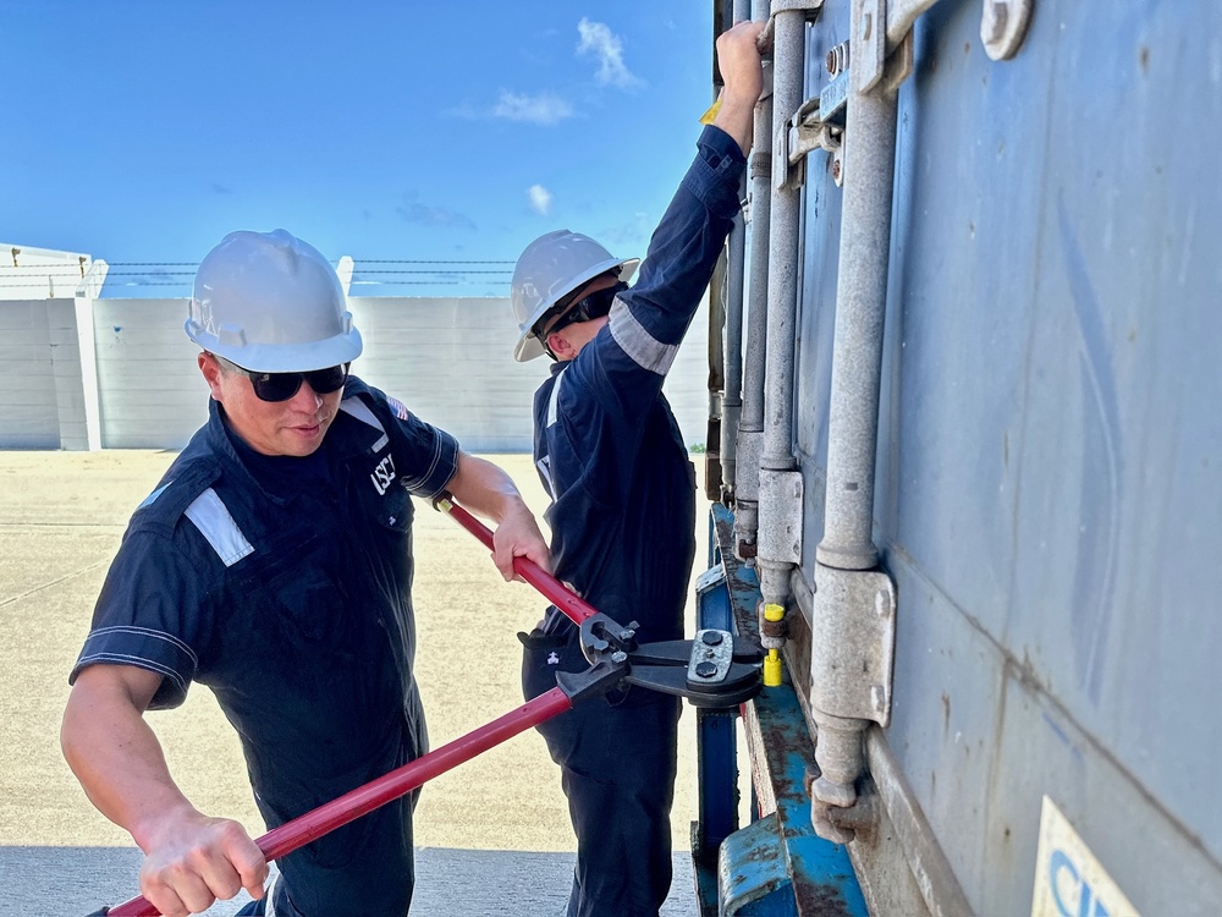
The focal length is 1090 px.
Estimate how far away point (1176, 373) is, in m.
0.588
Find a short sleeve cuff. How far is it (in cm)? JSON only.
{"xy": [142, 658], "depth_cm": 126.6}
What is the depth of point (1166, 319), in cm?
59.3
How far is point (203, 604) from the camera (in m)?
1.359
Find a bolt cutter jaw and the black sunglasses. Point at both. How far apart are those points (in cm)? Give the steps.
Bolt cutter jaw: pixel (665, 665), depth ≈ 134.7 cm
Black sunglasses: pixel (293, 382), depth ≈ 146.5 cm
Difference in the image plane ≈ 60.7 cm
Depth difference = 146.5 − 134.7 = 11.8 cm
Total distance = √(difference in the image plane² + depth difference²) = √(60.7² + 11.8²) = 61.8 cm
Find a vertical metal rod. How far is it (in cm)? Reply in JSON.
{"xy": [860, 328], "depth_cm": 86.2}
